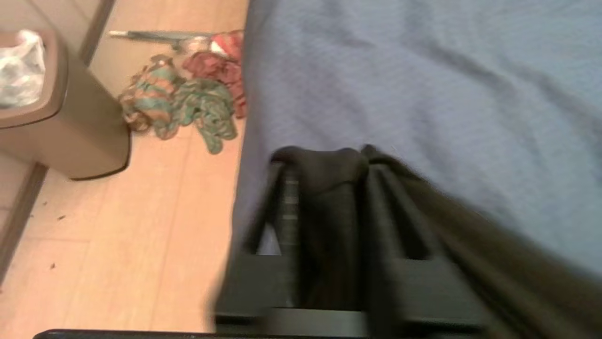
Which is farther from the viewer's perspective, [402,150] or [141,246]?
[141,246]

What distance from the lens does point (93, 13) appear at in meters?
1.027

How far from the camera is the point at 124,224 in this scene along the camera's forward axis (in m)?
0.851

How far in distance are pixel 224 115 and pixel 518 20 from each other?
823 millimetres

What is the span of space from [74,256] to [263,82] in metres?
0.854

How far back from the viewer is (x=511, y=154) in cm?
21.7

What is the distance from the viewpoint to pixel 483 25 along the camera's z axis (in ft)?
0.874

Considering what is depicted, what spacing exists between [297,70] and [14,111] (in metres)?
0.678

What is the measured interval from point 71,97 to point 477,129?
796 millimetres

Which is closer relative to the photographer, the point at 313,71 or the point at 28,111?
the point at 313,71

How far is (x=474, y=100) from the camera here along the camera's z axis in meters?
0.234

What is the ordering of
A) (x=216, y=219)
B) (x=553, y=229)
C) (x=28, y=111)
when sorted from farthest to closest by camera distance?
(x=216, y=219) > (x=28, y=111) > (x=553, y=229)

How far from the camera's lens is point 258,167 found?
0.251 meters

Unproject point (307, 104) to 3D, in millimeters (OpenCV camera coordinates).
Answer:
(6, -53, 235)

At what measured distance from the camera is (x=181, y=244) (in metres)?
0.828

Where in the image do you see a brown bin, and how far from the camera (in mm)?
(56, 127), 667 mm

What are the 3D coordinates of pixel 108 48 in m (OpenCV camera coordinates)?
(-0.660, -0.433, 1.048)

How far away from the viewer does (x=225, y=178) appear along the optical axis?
0.901 m
